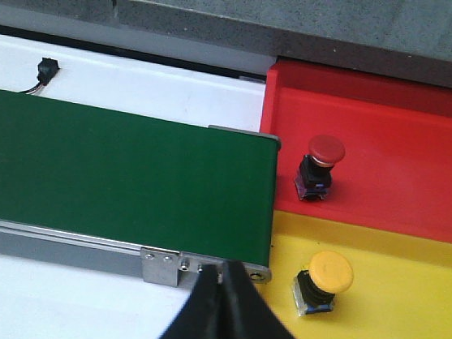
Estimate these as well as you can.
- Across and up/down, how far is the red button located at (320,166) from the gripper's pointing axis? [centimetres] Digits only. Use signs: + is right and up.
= (+10, -6)
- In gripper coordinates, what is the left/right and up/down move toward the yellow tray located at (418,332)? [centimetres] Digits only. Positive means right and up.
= (+18, -20)
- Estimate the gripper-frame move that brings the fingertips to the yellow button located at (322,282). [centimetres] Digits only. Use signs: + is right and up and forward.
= (+8, -12, +18)
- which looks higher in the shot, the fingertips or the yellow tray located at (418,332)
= the fingertips
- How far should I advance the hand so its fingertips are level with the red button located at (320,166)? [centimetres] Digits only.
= 30
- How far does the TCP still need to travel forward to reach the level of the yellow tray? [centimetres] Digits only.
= 22
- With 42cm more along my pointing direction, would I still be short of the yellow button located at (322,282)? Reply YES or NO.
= NO
